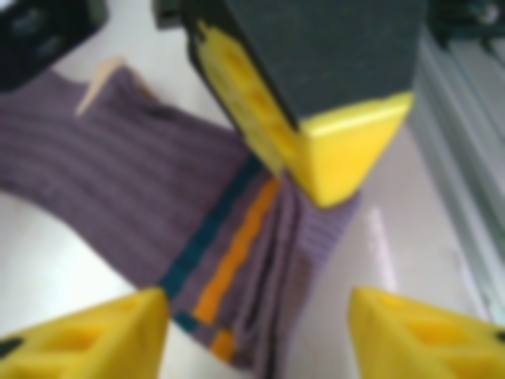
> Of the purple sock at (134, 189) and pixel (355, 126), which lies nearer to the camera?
pixel (355, 126)
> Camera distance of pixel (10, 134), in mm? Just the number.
184
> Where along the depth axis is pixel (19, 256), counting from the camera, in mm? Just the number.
149
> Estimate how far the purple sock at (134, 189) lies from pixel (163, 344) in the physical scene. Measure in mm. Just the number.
86
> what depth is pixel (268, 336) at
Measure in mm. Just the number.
97
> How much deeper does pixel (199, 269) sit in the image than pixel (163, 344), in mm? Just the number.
41
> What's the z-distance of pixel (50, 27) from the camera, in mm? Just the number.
87
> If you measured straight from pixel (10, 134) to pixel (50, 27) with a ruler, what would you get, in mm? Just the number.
132
